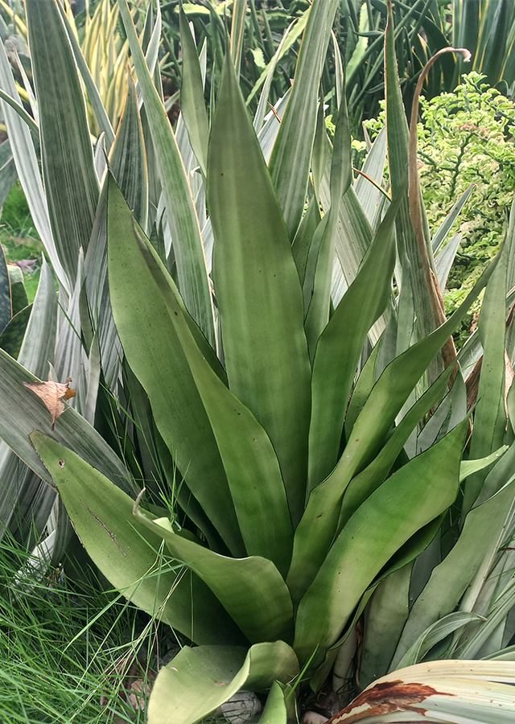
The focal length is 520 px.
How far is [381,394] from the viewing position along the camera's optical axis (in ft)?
1.04

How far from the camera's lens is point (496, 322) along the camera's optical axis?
1.13 feet

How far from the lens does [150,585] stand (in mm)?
347

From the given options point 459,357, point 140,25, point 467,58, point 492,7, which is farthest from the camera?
point 140,25

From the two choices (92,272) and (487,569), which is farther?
(92,272)

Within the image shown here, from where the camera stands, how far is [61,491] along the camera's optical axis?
326 mm

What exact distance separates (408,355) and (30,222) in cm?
226

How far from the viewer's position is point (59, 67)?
40cm

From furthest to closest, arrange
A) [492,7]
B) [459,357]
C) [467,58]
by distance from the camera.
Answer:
[492,7], [459,357], [467,58]

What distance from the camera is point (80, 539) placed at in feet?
1.09

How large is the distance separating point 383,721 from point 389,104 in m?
0.42

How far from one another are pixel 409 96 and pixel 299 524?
2158 mm

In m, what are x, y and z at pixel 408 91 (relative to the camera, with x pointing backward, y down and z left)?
(-2.04, -1.05, -0.59)

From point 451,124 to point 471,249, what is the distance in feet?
0.83

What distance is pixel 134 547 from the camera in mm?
349

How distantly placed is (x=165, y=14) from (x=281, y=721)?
2.84 m

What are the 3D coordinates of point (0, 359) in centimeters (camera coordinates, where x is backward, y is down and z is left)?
(-34, 0, 17)

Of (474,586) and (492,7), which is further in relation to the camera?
(492,7)

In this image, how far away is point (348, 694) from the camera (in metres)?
0.40

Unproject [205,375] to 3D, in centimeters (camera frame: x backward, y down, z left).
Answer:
(-29, 1, 3)

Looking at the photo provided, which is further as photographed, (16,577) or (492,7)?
(492,7)

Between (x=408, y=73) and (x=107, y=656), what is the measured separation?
2314 mm

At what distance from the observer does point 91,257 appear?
17.4 inches
